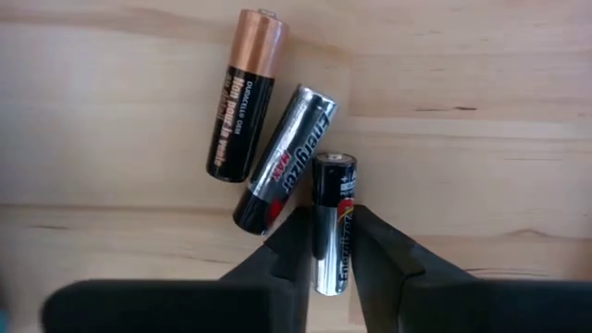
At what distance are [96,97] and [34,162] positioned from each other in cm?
2.9

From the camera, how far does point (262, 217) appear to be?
0.081 metres

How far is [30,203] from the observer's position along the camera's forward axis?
0.299 ft

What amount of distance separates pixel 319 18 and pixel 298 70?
0.014 metres

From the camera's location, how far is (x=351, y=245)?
0.308ft

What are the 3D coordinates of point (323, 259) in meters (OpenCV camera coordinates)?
(0.007, 0.026, 0.087)

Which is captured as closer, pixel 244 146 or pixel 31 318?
pixel 244 146

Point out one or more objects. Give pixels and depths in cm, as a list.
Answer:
- batteries [329,217]: 8.2 cm

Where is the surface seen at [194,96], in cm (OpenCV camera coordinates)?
(-2.9, -2.0, 8.2)

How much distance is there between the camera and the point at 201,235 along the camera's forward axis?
96 millimetres

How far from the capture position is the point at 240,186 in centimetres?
9.1

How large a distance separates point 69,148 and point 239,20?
0.061 m

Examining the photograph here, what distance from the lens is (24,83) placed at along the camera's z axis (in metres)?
0.079

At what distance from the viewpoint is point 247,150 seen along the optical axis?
0.078m

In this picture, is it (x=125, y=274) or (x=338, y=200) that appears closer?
(x=338, y=200)

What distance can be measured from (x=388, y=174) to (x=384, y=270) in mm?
33

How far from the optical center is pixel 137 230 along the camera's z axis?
9.5cm
